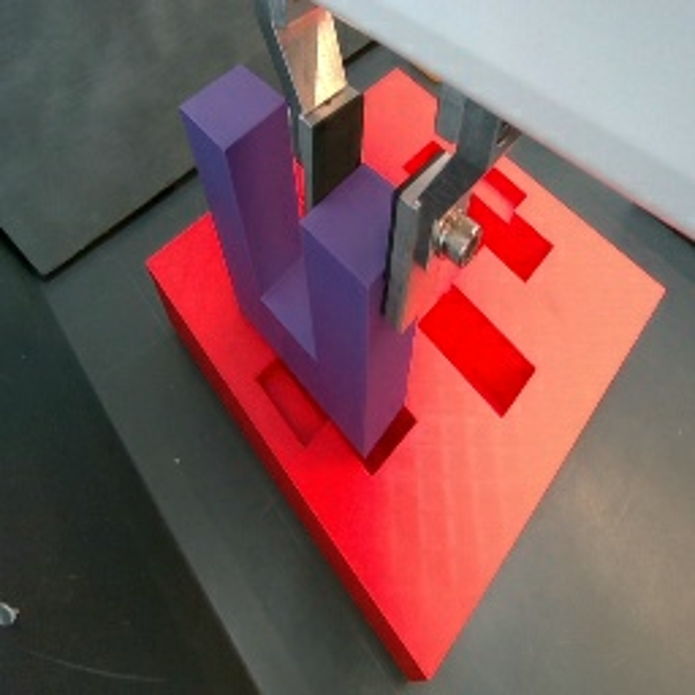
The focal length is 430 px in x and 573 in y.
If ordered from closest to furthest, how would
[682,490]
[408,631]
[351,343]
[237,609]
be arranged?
[351,343], [408,631], [237,609], [682,490]

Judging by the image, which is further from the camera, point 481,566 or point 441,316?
point 441,316

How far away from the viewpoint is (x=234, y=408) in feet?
0.815

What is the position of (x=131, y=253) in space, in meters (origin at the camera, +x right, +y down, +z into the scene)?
(-0.163, -0.057, 0.333)

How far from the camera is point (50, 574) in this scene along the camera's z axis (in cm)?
15.6

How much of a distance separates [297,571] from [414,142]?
0.233m

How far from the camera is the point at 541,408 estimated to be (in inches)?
8.95

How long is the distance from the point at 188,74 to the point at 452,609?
13.96 inches

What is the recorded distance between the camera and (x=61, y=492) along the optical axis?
0.190m

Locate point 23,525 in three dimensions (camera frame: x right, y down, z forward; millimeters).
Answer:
(-119, 49, 158)

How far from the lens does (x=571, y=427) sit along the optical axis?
0.223m

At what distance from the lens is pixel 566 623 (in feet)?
0.770

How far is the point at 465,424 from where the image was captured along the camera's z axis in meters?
0.223

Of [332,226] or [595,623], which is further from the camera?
[595,623]

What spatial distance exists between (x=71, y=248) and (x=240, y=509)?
0.677ft

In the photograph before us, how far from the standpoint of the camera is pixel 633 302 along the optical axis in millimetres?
257

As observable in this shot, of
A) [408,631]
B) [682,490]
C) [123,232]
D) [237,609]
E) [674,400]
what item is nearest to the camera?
[408,631]

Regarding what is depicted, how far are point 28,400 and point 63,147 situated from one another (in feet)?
0.567

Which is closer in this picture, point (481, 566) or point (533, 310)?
point (481, 566)

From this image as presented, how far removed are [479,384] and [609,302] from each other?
0.085 m

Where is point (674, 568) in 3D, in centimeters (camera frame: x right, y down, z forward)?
(19.7, 9.6, 24.7)

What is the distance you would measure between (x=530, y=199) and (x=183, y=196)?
27.3 centimetres

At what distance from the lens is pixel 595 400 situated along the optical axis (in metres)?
0.230
